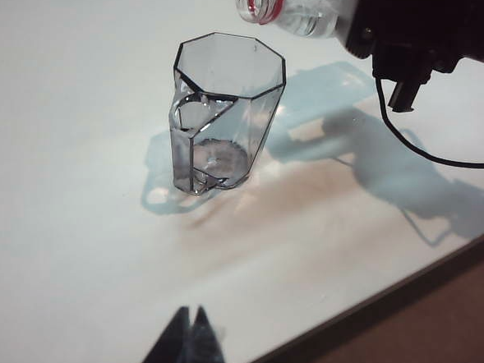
Q: Which side of the fingers is the bottle on, and how far over?
(A) 6.0cm left
(B) 6.0cm right
A: B
Q: Estimate the vertical offset, in the gripper's frame, from the end-effector axis to the bottle.
(A) 5.5cm down
(B) 5.5cm up
A: B
Q: Given the gripper's current pointing direction, how far ahead of the fingertips is the bottle?
(A) 51.7cm
(B) 24.4cm
A: B
